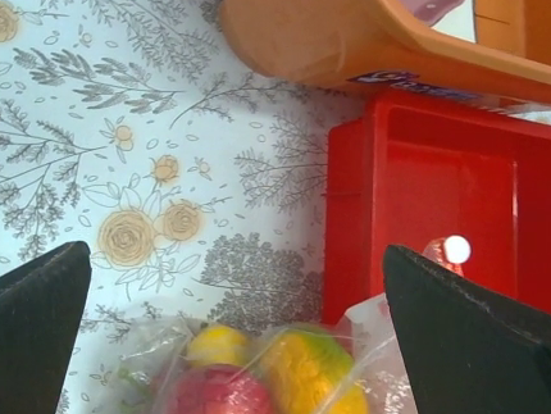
The bag @ (385, 377), relative to the gripper: left side or right side? right
What is the projected distance from the fingertips to the bag @ (385, 377) along the approach direction? Report lengths in m. Just the number. 0.026
